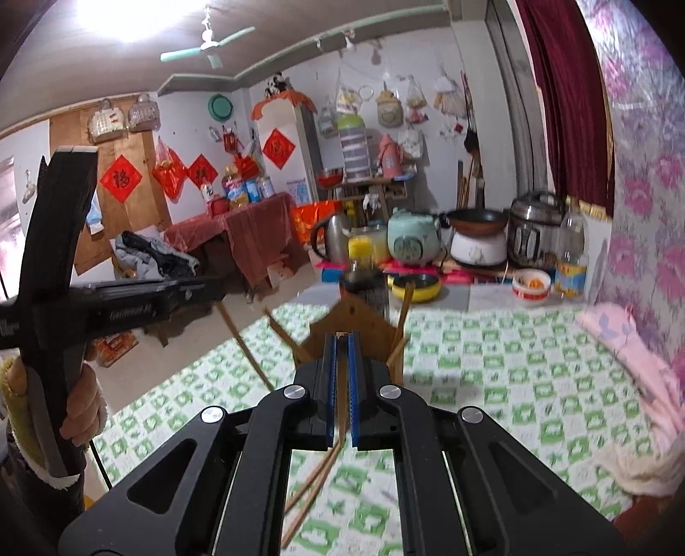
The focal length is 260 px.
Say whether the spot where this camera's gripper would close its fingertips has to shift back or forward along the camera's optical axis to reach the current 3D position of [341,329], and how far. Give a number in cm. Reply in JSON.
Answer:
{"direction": "forward", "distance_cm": 25.0}

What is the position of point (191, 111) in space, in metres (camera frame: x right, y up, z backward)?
(-1.665, 1.781, -2.128)

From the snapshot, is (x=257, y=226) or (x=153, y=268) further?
(x=257, y=226)

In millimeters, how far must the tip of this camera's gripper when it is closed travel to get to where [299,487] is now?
285

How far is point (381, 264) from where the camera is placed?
110.9cm

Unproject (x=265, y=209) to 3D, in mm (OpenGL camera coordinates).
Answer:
(-624, 514, -2010)

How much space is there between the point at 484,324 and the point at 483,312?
0.187 feet

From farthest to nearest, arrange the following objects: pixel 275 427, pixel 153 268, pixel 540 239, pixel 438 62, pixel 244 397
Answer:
pixel 438 62 → pixel 153 268 → pixel 540 239 → pixel 244 397 → pixel 275 427

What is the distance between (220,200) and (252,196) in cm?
32.8

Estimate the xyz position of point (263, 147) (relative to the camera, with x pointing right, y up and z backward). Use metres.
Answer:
(-0.839, 1.329, -2.468)

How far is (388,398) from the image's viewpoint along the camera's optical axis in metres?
0.075

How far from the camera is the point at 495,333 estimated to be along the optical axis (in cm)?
51.8

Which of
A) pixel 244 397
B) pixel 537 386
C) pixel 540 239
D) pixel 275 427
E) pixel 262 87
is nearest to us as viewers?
pixel 275 427

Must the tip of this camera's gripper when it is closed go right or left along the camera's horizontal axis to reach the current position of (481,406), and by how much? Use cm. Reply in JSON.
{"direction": "right", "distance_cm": 22.2}

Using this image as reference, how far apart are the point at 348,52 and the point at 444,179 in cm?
163.7

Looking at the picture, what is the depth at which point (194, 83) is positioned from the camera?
6.192ft

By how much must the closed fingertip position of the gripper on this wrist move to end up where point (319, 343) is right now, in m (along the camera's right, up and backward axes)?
(-0.037, -0.071, -0.267)

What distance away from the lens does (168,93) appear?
181.2cm

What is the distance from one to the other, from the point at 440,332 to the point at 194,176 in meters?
2.774

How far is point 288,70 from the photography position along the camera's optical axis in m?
2.281

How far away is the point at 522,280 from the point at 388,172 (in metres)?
1.690

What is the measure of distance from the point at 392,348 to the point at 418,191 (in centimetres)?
232.3

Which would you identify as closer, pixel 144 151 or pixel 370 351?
pixel 370 351

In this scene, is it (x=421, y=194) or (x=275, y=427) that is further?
(x=421, y=194)

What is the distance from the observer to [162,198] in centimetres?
202.4

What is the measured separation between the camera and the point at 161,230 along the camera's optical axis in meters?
2.045

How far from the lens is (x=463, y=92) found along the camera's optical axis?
1729 millimetres
